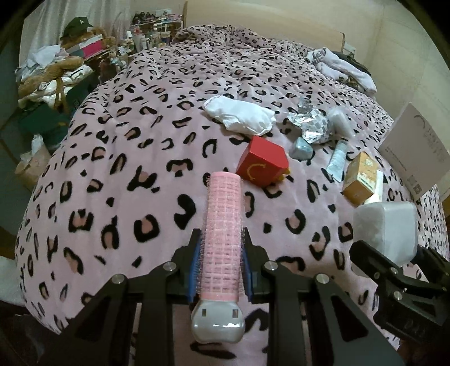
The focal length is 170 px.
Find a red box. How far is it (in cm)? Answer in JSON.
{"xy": [263, 164], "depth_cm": 20.7}
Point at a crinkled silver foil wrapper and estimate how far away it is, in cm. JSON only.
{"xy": [314, 125], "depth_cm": 27.6}
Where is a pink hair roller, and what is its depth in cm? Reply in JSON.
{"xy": [216, 318], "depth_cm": 6.5}
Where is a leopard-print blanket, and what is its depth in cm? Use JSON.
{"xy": [119, 196], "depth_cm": 20.5}
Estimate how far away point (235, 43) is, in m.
0.818
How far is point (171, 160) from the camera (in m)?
0.241
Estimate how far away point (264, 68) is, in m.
0.542
